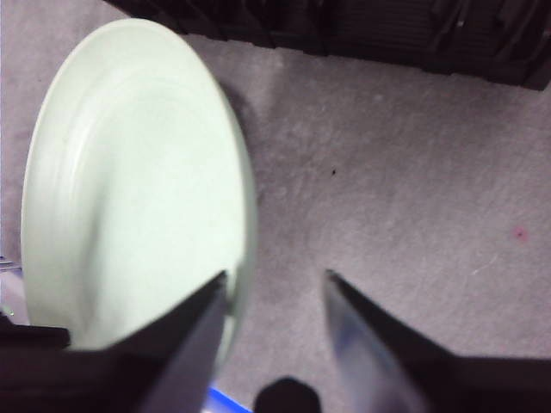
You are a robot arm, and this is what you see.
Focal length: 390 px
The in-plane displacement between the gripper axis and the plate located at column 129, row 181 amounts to 8.8 cm left and 0.4 cm up.
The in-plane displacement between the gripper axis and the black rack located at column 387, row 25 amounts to 9.4 cm right and 9.6 cm up.
